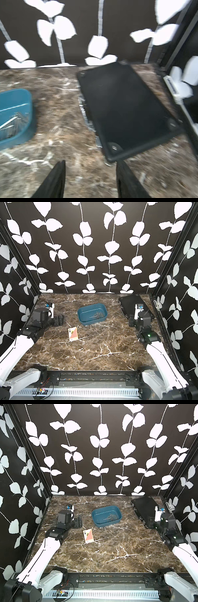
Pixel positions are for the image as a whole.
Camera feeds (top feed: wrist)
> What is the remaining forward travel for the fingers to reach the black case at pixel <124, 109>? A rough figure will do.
approximately 202 mm
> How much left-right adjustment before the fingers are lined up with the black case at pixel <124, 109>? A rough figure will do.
94 mm right
